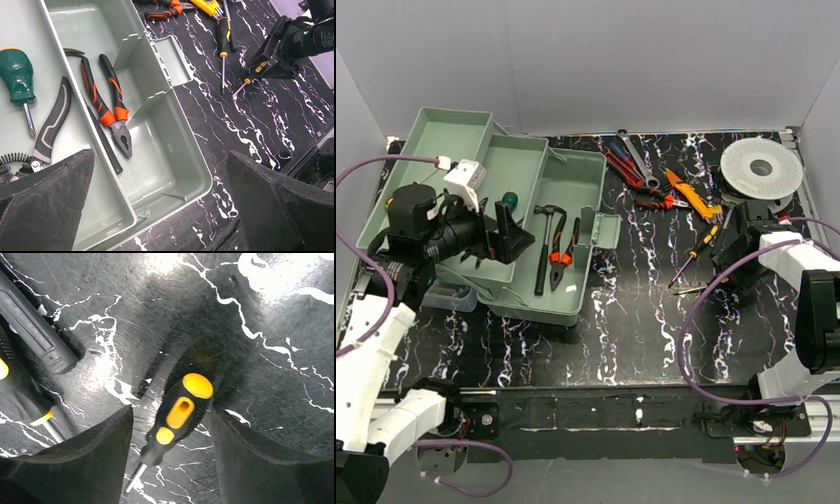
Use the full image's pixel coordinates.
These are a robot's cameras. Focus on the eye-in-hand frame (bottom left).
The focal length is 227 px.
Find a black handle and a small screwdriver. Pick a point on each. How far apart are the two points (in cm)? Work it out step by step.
Black handle: at (15, 305), depth: about 12.0 cm
Small screwdriver: at (179, 410), depth: about 12.3 cm
Offset in the image plane: about 10.4 cm
Depth offset = 12.3 - 12.0 = 0.3 cm
Straight-line distance = sqrt(offset in the image plane^2 + depth offset^2) = sqrt(10.4^2 + 0.3^2) = 10.4 cm
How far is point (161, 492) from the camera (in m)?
0.21
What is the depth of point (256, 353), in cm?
12.6
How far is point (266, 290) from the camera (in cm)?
10.9
